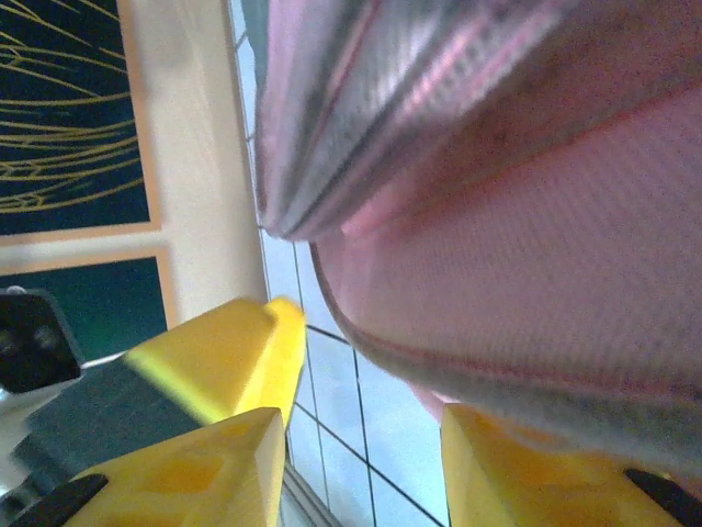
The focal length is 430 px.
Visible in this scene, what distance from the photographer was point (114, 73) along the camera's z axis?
506 mm

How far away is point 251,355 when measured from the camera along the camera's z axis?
12.4 cm

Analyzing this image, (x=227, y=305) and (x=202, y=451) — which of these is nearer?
(x=202, y=451)

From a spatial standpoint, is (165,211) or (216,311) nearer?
(216,311)

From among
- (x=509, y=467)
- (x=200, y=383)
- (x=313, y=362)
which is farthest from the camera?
(x=313, y=362)

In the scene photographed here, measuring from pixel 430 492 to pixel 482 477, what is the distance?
24.1 centimetres

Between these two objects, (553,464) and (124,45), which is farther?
(124,45)

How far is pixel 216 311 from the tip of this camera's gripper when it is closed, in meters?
0.06

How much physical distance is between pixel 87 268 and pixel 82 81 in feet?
0.70

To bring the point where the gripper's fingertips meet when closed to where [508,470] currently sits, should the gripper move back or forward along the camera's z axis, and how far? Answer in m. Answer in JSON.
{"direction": "back", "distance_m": 0.029}

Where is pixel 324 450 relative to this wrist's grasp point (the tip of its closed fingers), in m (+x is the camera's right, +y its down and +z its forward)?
(-0.029, 0.149, 0.342)

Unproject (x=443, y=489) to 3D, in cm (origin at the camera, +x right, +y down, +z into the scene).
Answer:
(5.7, 13.5, 26.2)

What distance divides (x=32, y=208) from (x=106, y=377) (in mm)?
472

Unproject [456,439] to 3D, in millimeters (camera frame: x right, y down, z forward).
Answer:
(19, 31, 78)

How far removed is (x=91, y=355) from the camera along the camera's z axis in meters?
0.51

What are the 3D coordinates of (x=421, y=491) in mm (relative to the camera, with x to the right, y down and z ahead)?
(47, 147, 284)

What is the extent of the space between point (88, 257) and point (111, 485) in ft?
1.71

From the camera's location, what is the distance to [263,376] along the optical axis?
0.405ft

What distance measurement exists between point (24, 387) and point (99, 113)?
1.472 feet

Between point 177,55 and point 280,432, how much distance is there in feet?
1.87

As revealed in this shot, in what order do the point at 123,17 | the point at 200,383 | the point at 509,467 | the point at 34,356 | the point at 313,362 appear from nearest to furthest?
the point at 509,467 → the point at 200,383 → the point at 34,356 → the point at 313,362 → the point at 123,17

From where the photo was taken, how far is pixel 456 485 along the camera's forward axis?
8.0 cm

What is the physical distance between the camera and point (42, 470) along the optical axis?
11.5cm

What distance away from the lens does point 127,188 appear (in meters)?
0.52

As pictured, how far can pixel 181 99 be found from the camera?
21.17 inches

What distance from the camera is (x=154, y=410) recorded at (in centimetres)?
11.2

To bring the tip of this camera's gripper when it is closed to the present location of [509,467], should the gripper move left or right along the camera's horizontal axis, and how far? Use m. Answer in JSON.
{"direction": "right", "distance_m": 0.022}
